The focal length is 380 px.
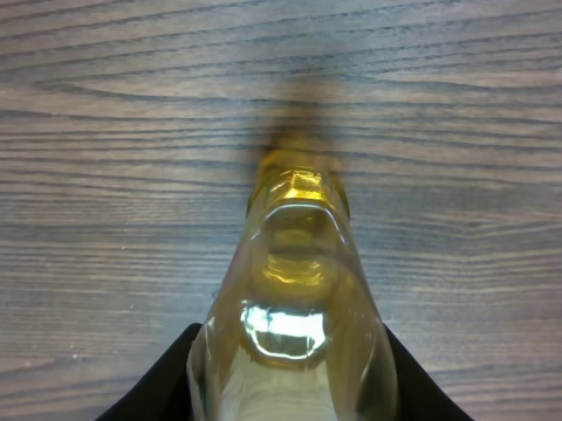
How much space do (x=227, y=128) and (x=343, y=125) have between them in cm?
5.5

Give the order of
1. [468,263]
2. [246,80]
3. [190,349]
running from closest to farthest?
1. [190,349]
2. [246,80]
3. [468,263]

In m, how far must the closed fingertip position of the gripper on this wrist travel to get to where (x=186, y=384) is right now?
0.033

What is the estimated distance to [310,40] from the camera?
0.169 metres

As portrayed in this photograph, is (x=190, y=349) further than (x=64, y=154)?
No

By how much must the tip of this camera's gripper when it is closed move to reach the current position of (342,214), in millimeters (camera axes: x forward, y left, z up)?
(91, -32, 32)

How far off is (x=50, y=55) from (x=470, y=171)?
0.207 m

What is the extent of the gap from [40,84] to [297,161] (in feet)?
0.424

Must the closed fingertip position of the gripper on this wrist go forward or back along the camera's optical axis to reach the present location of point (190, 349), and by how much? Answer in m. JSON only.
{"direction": "back", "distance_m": 0.018}

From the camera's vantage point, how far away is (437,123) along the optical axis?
0.586 feet

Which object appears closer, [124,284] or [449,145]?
[449,145]

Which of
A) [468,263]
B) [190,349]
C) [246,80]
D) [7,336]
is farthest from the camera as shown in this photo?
[7,336]

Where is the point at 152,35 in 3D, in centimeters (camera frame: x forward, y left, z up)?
(17.1, 5.8, 7.9)

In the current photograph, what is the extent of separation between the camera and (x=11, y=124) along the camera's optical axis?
18.7 cm

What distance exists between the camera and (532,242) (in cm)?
19.7

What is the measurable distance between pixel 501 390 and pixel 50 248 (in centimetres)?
27.7

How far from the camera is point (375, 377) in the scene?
0.220 ft

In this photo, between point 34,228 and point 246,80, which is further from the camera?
point 34,228

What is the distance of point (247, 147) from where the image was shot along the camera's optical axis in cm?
18.6

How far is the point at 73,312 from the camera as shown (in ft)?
0.731

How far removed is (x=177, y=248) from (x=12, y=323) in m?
0.119

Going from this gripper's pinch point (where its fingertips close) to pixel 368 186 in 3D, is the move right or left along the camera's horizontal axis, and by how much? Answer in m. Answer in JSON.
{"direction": "right", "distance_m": 0.045}

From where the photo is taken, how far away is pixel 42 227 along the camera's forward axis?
0.205 meters

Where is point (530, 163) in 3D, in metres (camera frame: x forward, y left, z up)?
(0.183, -0.120, 0.023)

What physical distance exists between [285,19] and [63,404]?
0.270 m

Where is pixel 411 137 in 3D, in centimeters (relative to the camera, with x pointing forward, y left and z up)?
(18.1, -6.2, 3.5)

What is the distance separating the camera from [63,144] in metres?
0.189
